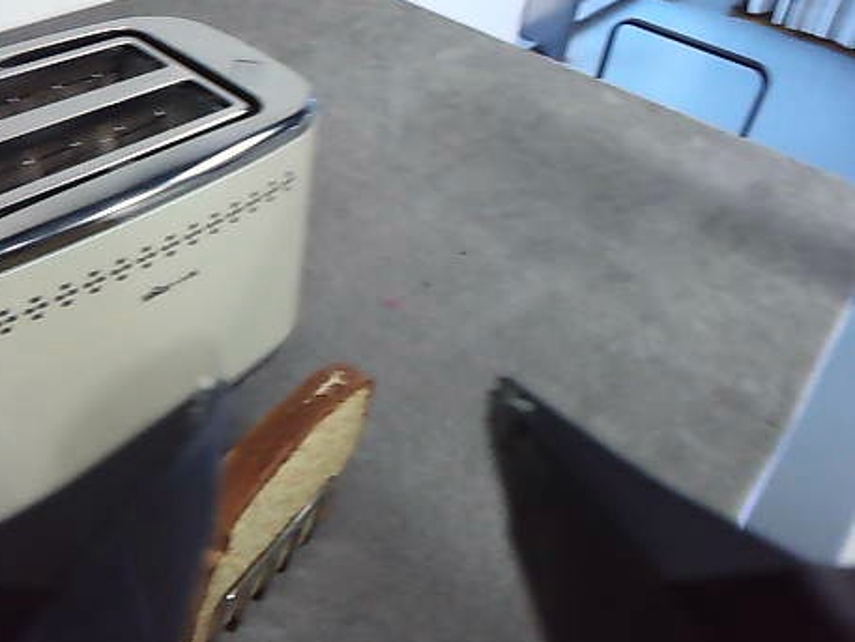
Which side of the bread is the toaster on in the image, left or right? left
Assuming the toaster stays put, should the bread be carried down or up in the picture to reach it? up
